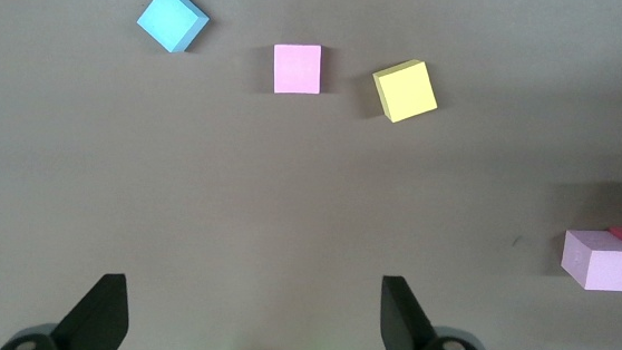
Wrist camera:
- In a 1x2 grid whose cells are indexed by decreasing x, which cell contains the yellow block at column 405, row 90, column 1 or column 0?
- Column 0.
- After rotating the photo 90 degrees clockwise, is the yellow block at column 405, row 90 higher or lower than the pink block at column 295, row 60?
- Lower.
